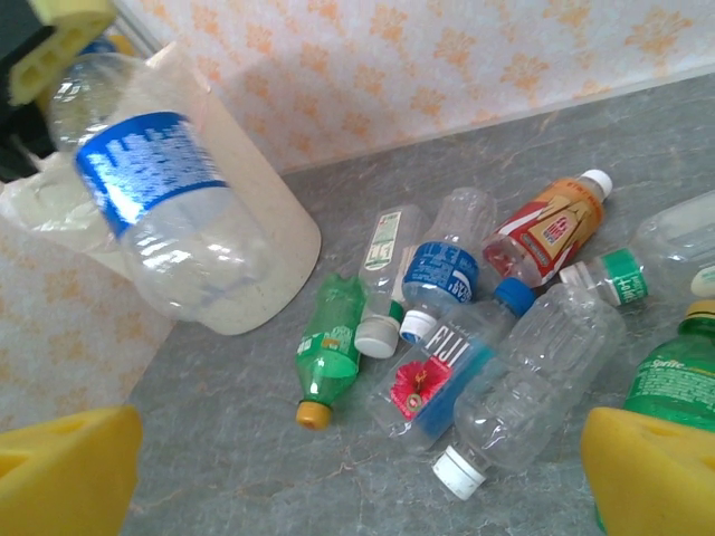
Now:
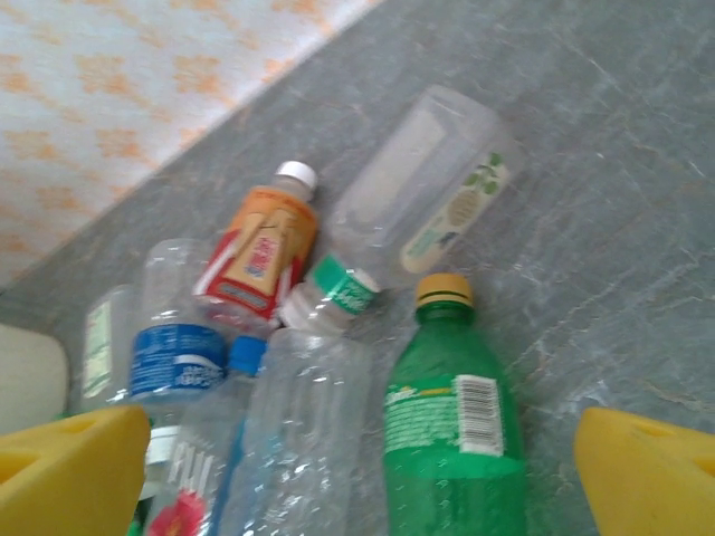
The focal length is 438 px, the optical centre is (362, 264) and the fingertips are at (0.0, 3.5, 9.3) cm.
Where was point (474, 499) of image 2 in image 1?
out of view
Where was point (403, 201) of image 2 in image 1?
out of view
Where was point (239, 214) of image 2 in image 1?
[547, 192]
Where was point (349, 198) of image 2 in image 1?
[665, 214]
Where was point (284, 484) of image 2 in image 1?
[535, 381]
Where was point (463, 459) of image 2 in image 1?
out of view
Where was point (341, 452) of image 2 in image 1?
[580, 386]
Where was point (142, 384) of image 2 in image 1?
[423, 276]
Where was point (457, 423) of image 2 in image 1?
out of view
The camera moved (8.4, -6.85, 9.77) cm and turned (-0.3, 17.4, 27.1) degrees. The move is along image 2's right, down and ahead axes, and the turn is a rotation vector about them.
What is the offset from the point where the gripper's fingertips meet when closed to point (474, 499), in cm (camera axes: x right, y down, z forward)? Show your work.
In image 1: out of view, so can't triangulate
Depth by eye ~ 16.0 cm
Right of the camera ~ 4.2 cm
Down from the camera ~ 8.7 cm
Offset = (right, down, depth) - fingertips = (4.2, 8.7, 16.0) - (0.0, 3.5, 9.3) = (4.2, 5.2, 6.7) cm
If I closed now, would that point be between the fingertips? no
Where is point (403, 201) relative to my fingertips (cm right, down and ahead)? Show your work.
In image 1: out of view, so can't triangulate
Depth by eye ~ 22.8 cm
Right of the camera = (x - centre x) * depth / focal length = (403 - 362) * 22.8 / 438 = 2.1 cm
Down from the camera = (y - centre y) * depth / focal length = (201 - 264) * 22.8 / 438 = -3.3 cm
Offset = (right, down, depth) - fingertips = (2.1, -3.3, 22.8) - (0.0, 3.5, 9.3) = (2.1, -6.8, 13.5) cm
If I closed now, would that point be between the fingertips? no
